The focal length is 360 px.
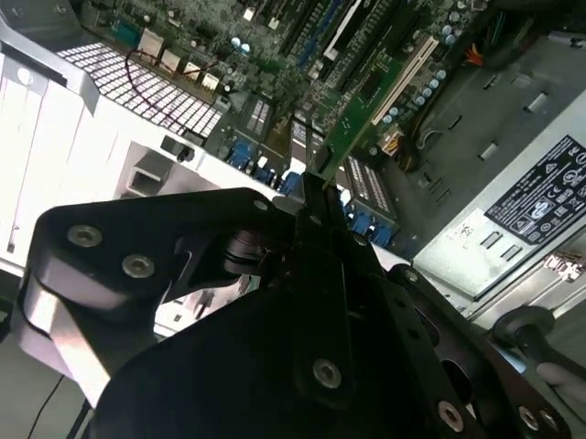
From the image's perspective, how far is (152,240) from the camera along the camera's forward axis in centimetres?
8.0

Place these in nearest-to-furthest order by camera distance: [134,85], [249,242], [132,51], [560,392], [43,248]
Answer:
[43,248]
[249,242]
[134,85]
[132,51]
[560,392]

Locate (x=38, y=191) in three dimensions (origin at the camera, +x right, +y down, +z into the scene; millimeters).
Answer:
(-303, -31, 430)

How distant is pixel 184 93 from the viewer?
11.92 inches

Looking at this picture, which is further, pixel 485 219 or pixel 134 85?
pixel 134 85

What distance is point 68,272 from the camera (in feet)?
0.217

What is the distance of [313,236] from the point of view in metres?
0.111

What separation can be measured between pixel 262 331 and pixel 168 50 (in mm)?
295

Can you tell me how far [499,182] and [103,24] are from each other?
0.331 metres

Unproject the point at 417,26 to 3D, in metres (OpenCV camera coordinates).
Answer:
(0.107, -0.163, 0.307)

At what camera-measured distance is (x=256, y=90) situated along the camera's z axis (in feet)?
1.120

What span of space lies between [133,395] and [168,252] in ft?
0.104

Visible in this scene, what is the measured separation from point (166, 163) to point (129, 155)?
44 mm

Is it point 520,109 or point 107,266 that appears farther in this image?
point 520,109

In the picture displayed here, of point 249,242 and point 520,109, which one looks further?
point 520,109

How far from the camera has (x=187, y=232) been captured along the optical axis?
0.289 ft

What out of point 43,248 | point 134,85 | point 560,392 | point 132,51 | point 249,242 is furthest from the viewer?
point 560,392

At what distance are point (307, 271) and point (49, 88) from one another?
0.213 m

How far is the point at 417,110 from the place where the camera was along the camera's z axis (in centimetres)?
34.3

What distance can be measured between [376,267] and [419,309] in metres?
0.018

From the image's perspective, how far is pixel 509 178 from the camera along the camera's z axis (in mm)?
222

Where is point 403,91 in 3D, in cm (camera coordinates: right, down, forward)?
(10.4, -11.7, 33.5)

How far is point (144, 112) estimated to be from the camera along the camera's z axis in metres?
0.240
